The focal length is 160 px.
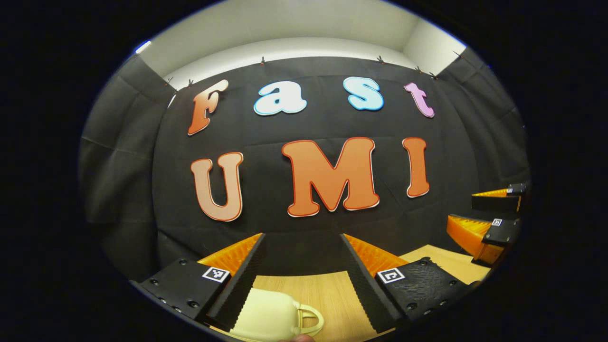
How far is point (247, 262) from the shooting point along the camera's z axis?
0.310 feet

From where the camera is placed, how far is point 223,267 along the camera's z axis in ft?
0.264

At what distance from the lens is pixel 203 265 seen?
2.67 inches

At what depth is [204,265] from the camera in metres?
0.069
